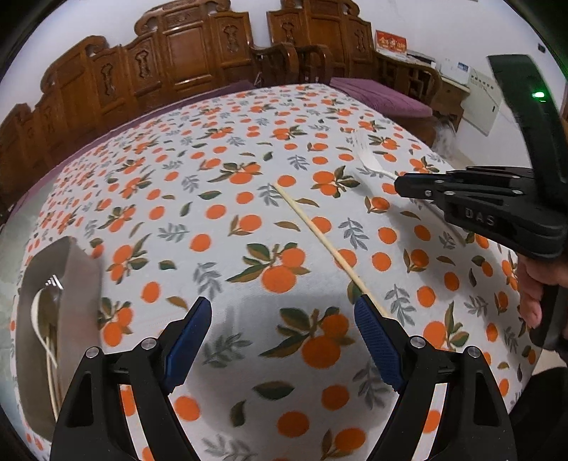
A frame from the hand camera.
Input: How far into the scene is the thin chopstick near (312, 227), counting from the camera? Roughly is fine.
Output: Close to 8 inches.
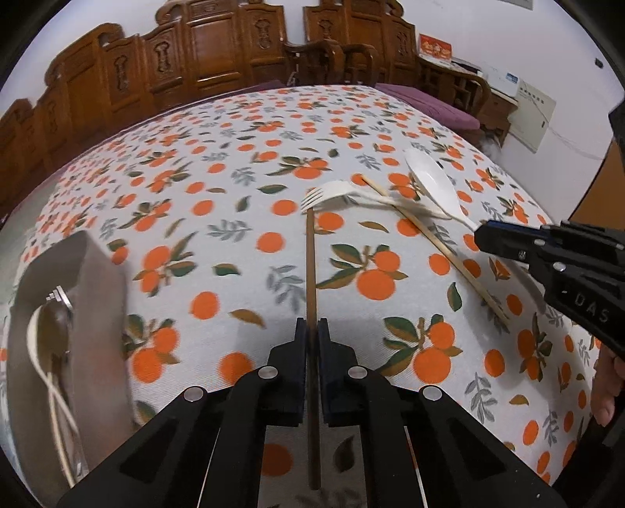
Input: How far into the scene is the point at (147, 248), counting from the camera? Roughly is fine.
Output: Close to 7 inches.
